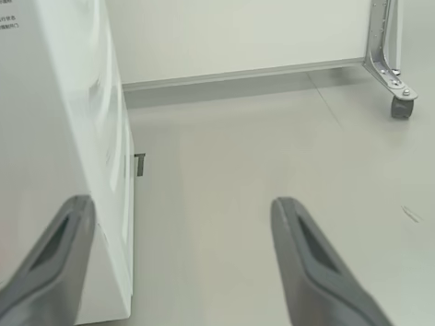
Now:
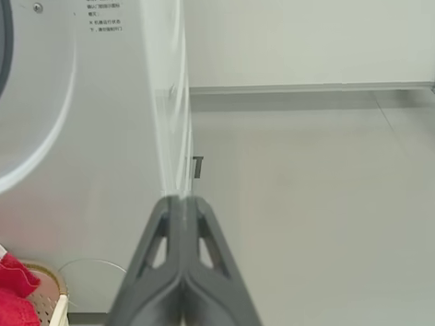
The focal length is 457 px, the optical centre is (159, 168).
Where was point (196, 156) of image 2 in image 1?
[138, 153]
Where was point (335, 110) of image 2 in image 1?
[273, 94]
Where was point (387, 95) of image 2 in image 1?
[322, 74]
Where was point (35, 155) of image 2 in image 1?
out of view
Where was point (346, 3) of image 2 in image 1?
out of view
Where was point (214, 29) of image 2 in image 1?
[144, 23]
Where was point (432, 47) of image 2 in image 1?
[359, 24]
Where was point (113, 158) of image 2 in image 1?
[32, 166]
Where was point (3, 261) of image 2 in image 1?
out of view
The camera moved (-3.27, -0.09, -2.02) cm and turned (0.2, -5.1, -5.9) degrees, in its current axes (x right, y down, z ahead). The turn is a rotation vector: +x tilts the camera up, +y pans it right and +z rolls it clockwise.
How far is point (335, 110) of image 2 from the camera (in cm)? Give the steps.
Same point in image 1: (273, 94)
Lens distortion: small
Without the rotation = (273, 94) rotated by (-0.2, 5.1, 5.9) degrees = (324, 108)
Disparity in x = 324 - 335 = -11 px
Pixels from centre = 324 - 159 = 165 px
Depth = (focal length × move right - pixels from centre × move ahead) / disparity = (457 × (-3.27) - 165 × (-2.02)) / (-11) = (-1494.39 - (-333.3)) / (-11) = -1161.09 / (-11) = 105.6 cm
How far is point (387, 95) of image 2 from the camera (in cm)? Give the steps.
Same point in image 1: (322, 74)
Lens distortion: small
Without the rotation = (322, 74) rotated by (-0.2, 5.1, 5.9) degrees = (379, 92)
Disparity in x = 379 - 387 = -8 px, too small to triangulate
Estimated depth ≈ 107.8 cm
